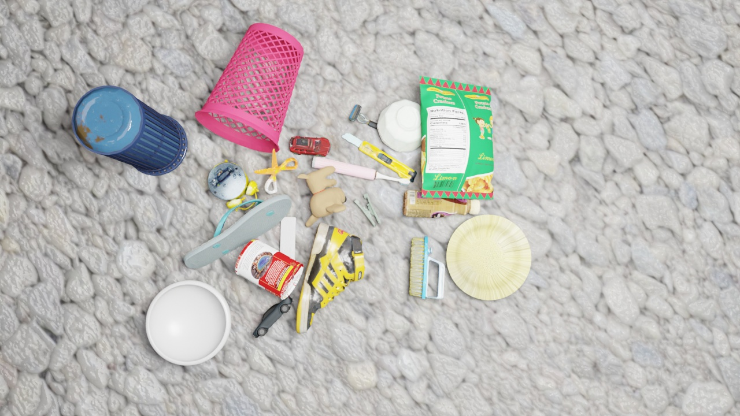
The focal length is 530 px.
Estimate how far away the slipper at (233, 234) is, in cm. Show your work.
Edges: (186, 267), (291, 200)
Real span across the line of sight ≈ 26.9 cm
Span in pixels = √((291 - 186)² + (267 - 200)²) = 125 px
Distance from the camera = focal length · real span / span in pixels = 530 · 26.9 / 125 = 114.1 cm
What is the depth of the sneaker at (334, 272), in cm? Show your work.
Edges: (331, 225), (302, 333)
Real span across the line of sight ≈ 23.8 cm
Span in pixels = √((331 - 302)² + (333 - 225)²) = 112 px
Distance from the camera = focal length · real span / span in pixels = 530 · 23.8 / 112 = 112.6 cm
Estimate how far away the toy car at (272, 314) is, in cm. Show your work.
Edges: (291, 297), (253, 335)
Real span across the line of sight ≈ 11.7 cm
Span in pixels = √((291 - 253)² + (335 - 297)²) = 54 px
Distance from the camera = focal length · real span / span in pixels = 530 · 11.7 / 54 = 114.8 cm
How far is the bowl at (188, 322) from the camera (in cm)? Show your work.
Edges: (145, 322), (231, 322)
Real span across the line of sight ≈ 18.3 cm
Span in pixels = 231 - 145 = 86 px
Distance from the camera = focal length · real span / span in pixels = 530 · 18.3 / 86 = 112.8 cm
